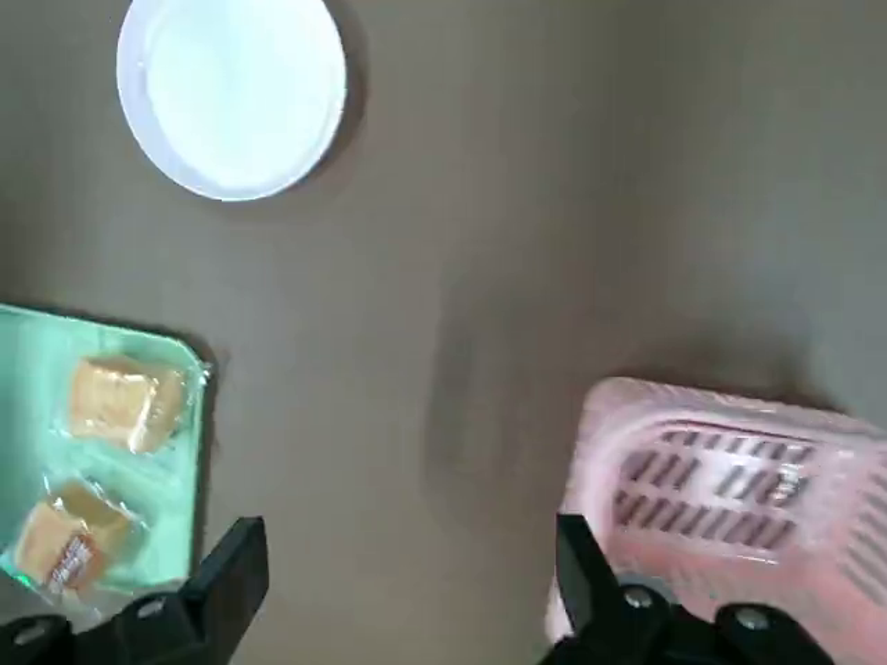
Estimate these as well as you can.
For a person standing where the camera is and facing the same way, which hand, left or right, is farther from the small pink basket located at (725, 499)?

Left.

Taking x to grow rightward, would the offset dx = x_object - x_centre for the white plate located at (232, 86) be negative or positive?

Negative.

If arms enter from the left and right edges of the photo and the nearer arm always does the grasp, should the right arm take the white plate located at (232, 86)?

No.

